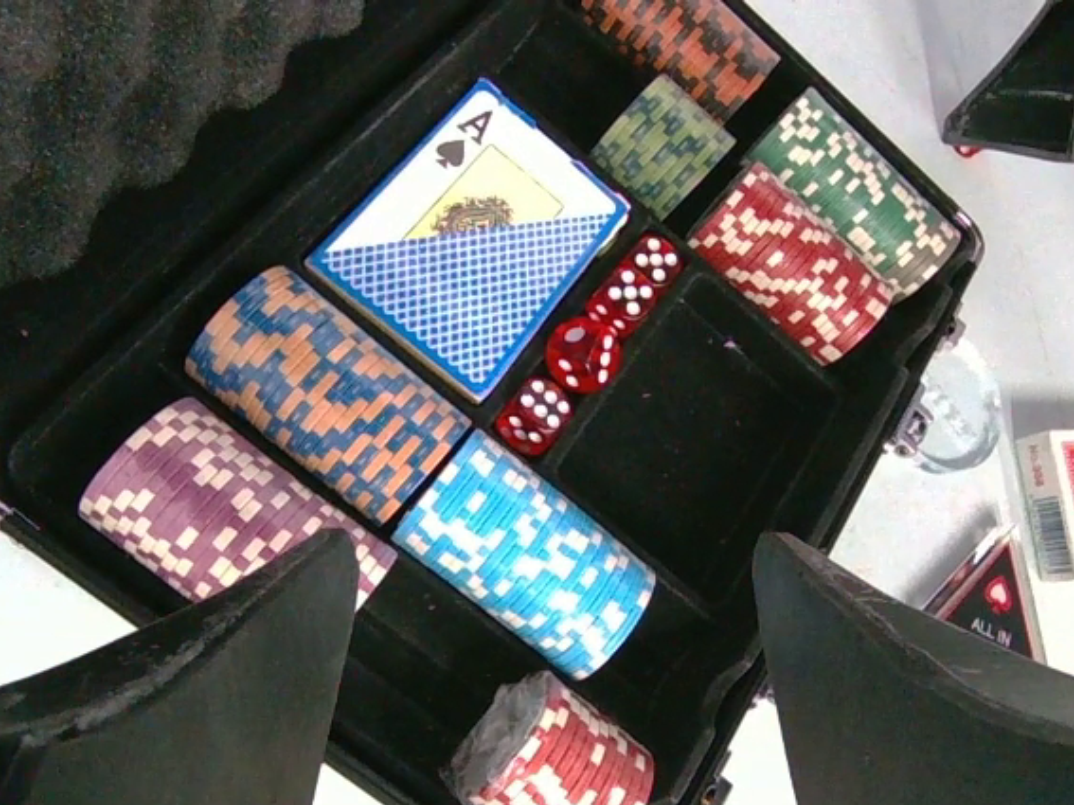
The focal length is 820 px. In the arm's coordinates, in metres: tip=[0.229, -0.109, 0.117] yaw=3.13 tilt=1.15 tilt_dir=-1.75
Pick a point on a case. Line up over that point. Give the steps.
Case: at (724, 446)
Going straight down, the gripper lands at: (444, 587)
Offset right in the image ≈ 0.106 m
Offset up in the image ≈ 0.055 m
Image right, in the arm's axes = (cos(yaw), sin(yaw)) = (cos(3.13), sin(3.13)) = (-1.000, 0.012)
Image up, in the arm's axes = (-sin(yaw), cos(yaw)) = (-0.012, -1.000)
Move = offset right * image right + offset up * image up = 0.106 * (-1.000, 0.012) + 0.055 * (-0.012, -1.000) = (-0.107, -0.054) m
Target = tip + move = (0.229, -0.109) + (-0.107, -0.054) = (0.122, -0.163) m
Distance to move = sqrt((-0.107)^2 + (-0.054)^2) = 0.120 m
Lined up before moving (within 0.02 m)? 0.120 >= 0.02, so no
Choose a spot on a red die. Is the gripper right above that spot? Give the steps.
Red die: at (586, 341)
Going straight down, the gripper lands at: (444, 587)
Offset right in the image ≈ 0.044 m
Offset up in the image ≈ 0.079 m
Image right, in the arm's axes = (cos(yaw), sin(yaw)) = (cos(3.13), sin(3.13)) = (-1.000, 0.012)
Image up, in the arm's axes = (-sin(yaw), cos(yaw)) = (-0.012, -1.000)
Move = offset right * image right + offset up * image up = 0.044 * (-1.000, 0.012) + 0.079 * (-0.012, -1.000) = (-0.045, -0.078) m
Target = tip + move = (0.229, -0.109) + (-0.045, -0.078) = (0.184, -0.187) m
Distance to move = sqrt((-0.045)^2 + (-0.078)^2) = 0.090 m
Lined up (within 0.02 m)? 0.090 >= 0.02, so no
